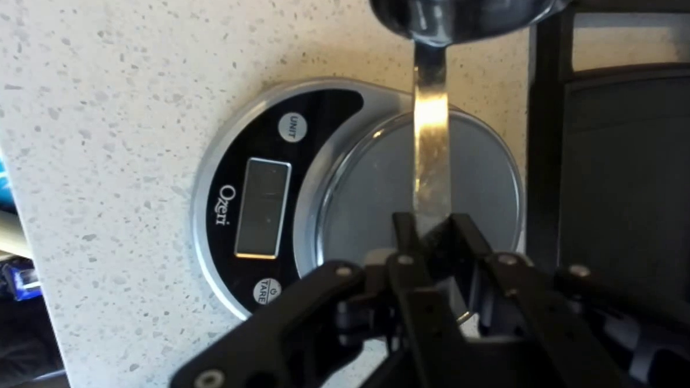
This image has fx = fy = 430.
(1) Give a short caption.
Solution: Gripper holding a utensil over a kitchen scale
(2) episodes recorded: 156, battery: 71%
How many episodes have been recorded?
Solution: 156 episodes have been recorded.
(3) does the spot at 440,80 sit further than 3 inches away from the lens
True or false?
Solution: True
(4) Give me the range from the camera to the spot at 538,113. Use a full sentence.
Solution: The spot at 538,113 appears at a camera distance of 12.0 inches.
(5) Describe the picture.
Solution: A black gripper holds the metal handle of a ladle-like utensil above a round Ozeri digital scale on a speckled light counter.
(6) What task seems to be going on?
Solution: A robotic gripper seems to be moving a metal utensil over a kitchen scale.
(7) Which of these is closer to the viewer: the spot at 143,336 or the spot at 533,194? Use a full sentence.
Solution: From the camera's viewpoint, the closer of the spot at 143,336 and the spot at 533,194 is the spot at 143,336.
(8) Give the depth of the metal utensil near 432,139 relative to the camera. Use a full sentence.
Solution: The camera sees the metal utensil near 432,139 at a depth of 6.6 inches.
